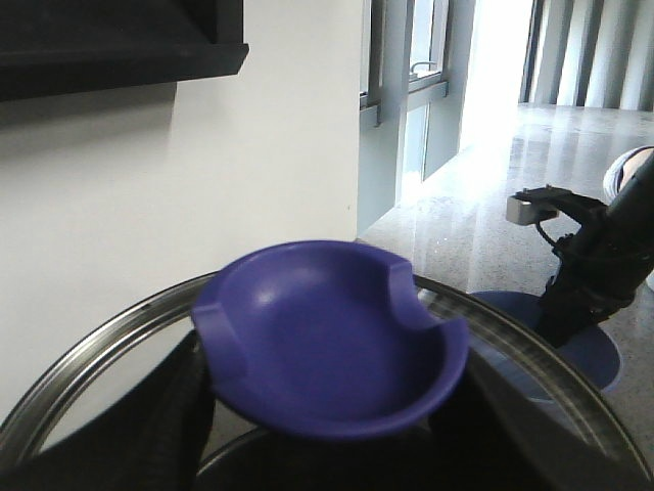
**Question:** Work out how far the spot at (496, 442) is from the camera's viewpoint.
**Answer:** 9.4 centimetres.

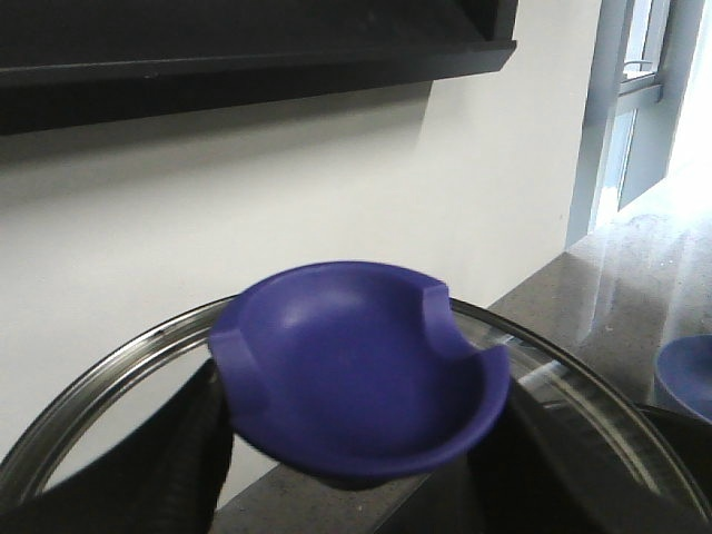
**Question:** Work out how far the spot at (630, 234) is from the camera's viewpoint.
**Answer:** 92.2 centimetres.

